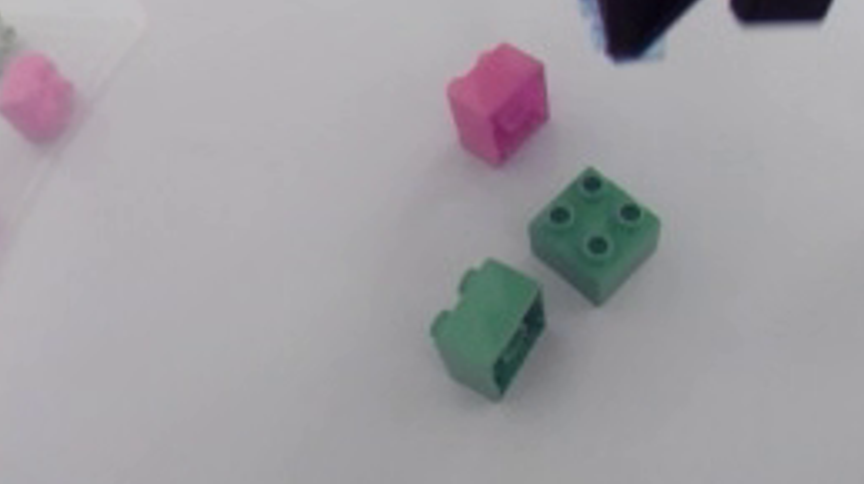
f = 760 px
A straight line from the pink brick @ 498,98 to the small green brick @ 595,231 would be 6 centimeters long.
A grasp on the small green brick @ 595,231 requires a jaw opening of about 3 centimeters.
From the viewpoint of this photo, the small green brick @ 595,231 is 23 centimeters away.
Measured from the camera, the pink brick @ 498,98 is 24 centimeters away.
